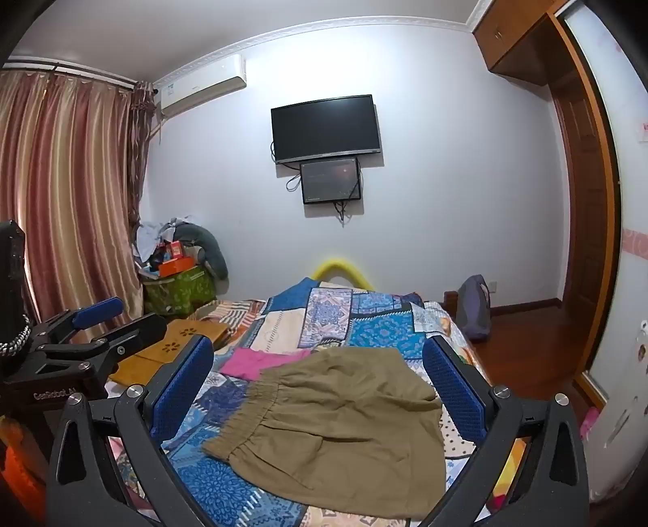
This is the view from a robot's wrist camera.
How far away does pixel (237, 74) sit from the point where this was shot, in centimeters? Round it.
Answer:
144 centimeters from the camera.
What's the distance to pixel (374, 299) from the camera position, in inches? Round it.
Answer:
39 inches from the camera.
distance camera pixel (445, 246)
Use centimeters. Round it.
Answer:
It's 166 centimeters away.
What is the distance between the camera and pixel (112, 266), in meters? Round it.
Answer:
1.42 meters or so.
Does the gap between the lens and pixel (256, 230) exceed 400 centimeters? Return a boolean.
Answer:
False
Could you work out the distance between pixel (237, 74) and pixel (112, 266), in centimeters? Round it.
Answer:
roughly 175 centimeters
